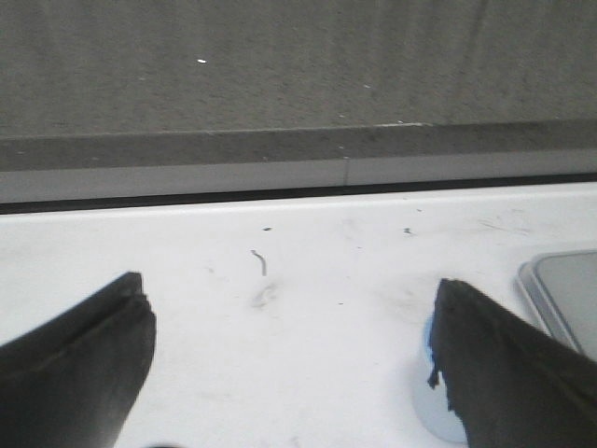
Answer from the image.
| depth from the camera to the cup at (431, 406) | 32.0 centimetres. |
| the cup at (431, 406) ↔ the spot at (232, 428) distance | 14.1 centimetres. |
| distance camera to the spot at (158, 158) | 46.1 centimetres. |
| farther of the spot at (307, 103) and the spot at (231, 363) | The spot at (307, 103). |
